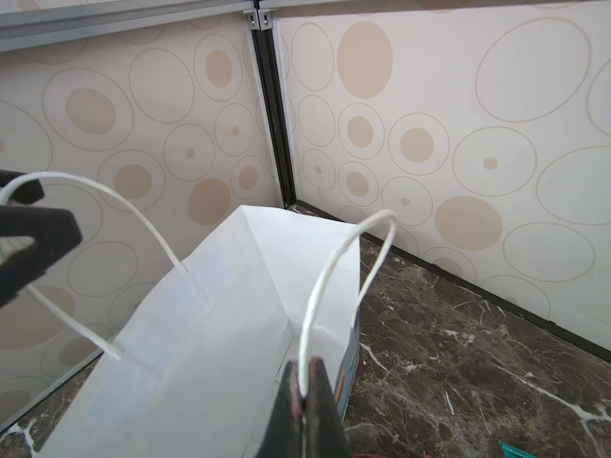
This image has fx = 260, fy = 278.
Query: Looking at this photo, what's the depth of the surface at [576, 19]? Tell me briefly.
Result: About 10.2 in from the camera.
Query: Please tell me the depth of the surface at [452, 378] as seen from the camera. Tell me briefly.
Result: Close to 14.7 in.
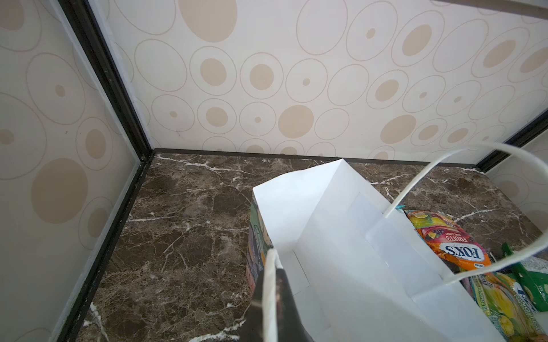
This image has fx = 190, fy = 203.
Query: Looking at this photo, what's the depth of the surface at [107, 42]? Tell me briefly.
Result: About 15.0 in from the camera.
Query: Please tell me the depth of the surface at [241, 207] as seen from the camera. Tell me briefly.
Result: Close to 18.4 in.
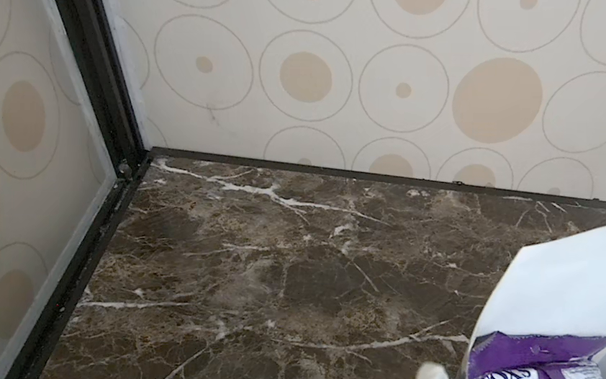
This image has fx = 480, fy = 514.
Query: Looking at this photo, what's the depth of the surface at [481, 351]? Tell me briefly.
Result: About 8.2 in from the camera.
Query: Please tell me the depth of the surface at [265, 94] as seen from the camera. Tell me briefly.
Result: Close to 23.1 in.
